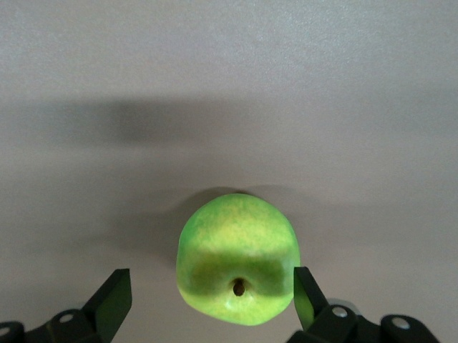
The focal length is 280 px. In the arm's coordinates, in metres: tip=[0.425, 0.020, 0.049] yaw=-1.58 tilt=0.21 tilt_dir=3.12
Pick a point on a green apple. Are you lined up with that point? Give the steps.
Green apple: at (236, 246)
Going straight down, the gripper lands at: (212, 273)
Error right in the image ≈ 0.014 m
Error up in the image ≈ 0.024 m
Image right, in the arm's axes = (cos(yaw), sin(yaw)) = (cos(-1.58), sin(-1.58)) = (-0.009, -1.000)
Image up, in the arm's axes = (-sin(yaw), cos(yaw)) = (1.000, -0.009)
Move = error right * image right + error up * image up = 0.014 * (-0.009, -1.000) + 0.024 * (1.000, -0.009) = (0.024, -0.014) m
Target = tip + move = (0.425, 0.020) + (0.024, -0.014) = (0.449, 0.006) m
Distance to move = sqrt(0.024^2 + (-0.014)^2) = 0.028 m
Lined up (within 0.02 m)? 0.028 >= 0.02, so no
